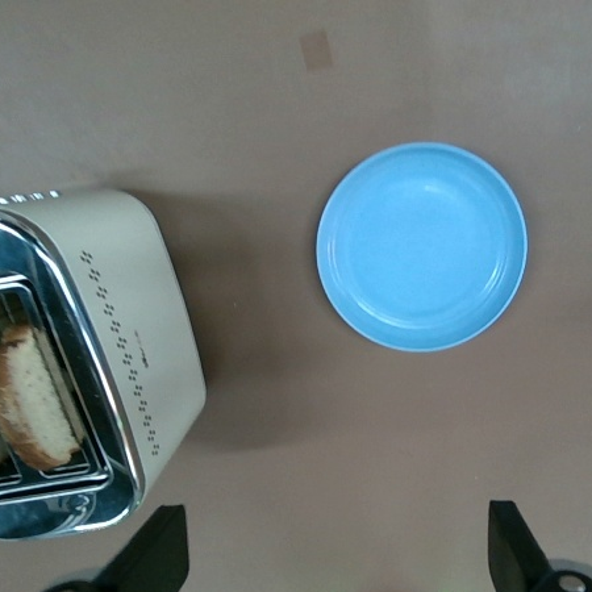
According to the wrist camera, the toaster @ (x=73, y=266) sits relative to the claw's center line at 83 millimeters up.
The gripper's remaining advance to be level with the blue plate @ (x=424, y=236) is 340 millimeters.
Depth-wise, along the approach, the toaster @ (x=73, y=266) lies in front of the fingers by 182 millimeters.
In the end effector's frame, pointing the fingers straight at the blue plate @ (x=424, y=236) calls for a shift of 58 millimeters to the right and 115 millimeters up.
